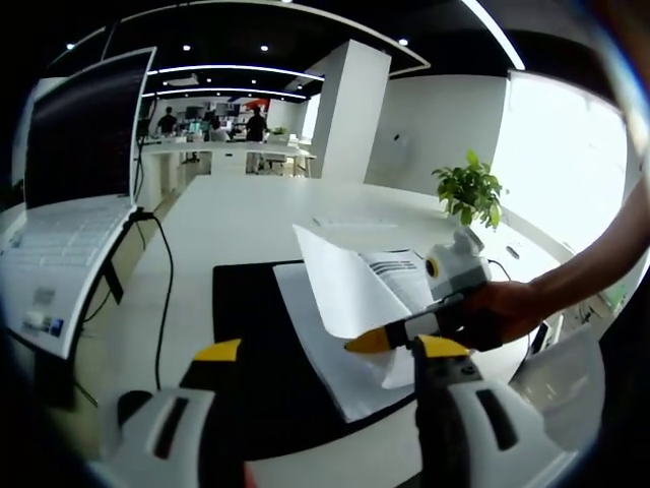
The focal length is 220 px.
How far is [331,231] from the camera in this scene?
570 millimetres

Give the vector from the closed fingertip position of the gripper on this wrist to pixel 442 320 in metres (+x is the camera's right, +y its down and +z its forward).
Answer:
(0.105, 0.015, 0.058)

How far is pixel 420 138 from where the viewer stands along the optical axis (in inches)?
110.50

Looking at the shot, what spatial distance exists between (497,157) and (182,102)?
7455mm

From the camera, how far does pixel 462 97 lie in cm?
202.3

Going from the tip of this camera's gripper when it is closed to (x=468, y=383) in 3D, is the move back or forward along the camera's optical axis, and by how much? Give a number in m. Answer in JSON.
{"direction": "back", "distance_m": 0.058}

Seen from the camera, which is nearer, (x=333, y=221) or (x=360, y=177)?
(x=333, y=221)

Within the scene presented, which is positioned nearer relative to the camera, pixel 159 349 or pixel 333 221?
pixel 159 349

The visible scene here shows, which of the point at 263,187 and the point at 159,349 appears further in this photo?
the point at 263,187

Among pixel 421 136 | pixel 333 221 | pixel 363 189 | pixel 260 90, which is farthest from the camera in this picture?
pixel 260 90

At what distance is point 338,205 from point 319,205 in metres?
0.082

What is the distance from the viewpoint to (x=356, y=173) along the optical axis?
309.2 centimetres

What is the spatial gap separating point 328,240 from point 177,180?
3517 millimetres

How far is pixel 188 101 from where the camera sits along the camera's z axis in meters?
4.301

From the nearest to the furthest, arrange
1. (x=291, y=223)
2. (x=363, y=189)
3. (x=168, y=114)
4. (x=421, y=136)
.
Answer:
(x=291, y=223)
(x=363, y=189)
(x=421, y=136)
(x=168, y=114)

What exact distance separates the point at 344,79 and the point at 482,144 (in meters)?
1.988

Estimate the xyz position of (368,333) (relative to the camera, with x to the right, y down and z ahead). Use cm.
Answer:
(4.0, 9.0, 19.8)

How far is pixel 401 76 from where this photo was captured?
2923mm

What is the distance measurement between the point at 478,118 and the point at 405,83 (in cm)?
168.4

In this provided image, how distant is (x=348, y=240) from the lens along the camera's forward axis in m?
0.541

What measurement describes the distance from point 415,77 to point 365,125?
1.570 m

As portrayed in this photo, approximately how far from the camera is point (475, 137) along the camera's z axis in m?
2.017

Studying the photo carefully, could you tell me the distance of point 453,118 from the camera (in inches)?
88.51

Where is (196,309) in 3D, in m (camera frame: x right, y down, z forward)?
(-0.191, 0.095, 0.257)

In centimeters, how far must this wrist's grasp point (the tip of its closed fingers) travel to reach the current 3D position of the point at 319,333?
16.9

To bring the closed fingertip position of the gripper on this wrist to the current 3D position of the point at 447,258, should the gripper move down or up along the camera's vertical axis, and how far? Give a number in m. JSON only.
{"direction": "up", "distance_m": 0.042}

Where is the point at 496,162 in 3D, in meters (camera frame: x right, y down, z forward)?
(2.026, -0.986, 1.849)
